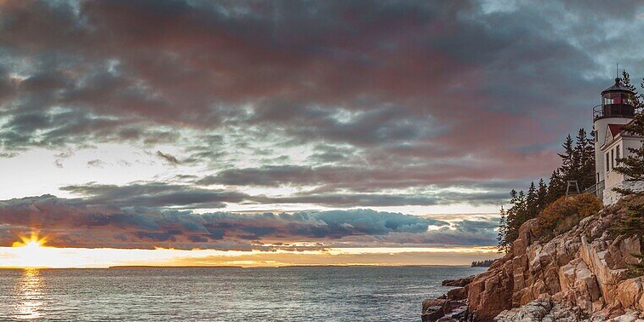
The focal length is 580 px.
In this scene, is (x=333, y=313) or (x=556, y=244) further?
(x=333, y=313)

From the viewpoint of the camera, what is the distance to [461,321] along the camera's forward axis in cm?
4990

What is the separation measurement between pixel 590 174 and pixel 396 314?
92.5 feet

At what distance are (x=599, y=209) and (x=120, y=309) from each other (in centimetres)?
6028

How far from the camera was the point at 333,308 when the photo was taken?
73924mm

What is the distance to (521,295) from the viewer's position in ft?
138

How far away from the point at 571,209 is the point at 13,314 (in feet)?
210

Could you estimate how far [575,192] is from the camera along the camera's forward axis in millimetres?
67381

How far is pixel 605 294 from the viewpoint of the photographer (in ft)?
97.5

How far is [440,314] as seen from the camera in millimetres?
54476

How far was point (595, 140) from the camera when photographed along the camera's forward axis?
54.8m

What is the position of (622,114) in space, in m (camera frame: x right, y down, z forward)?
(27.81, -4.28, 52.98)

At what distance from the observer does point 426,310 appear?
188ft

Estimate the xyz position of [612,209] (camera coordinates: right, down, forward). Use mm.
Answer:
(18632, 3089, 36539)

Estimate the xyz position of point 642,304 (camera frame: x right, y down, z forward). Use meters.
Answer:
(14.76, 6.60, 25.97)

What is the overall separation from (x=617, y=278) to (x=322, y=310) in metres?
47.1

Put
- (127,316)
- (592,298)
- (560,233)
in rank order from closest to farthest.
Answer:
(592,298), (560,233), (127,316)

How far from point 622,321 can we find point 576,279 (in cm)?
744

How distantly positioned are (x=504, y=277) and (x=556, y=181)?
36.6 m

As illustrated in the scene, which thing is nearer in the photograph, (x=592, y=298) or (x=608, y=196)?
(x=592, y=298)

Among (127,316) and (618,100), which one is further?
(127,316)

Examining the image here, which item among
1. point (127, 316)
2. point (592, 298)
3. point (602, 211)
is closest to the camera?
point (592, 298)

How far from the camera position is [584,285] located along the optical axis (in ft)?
103
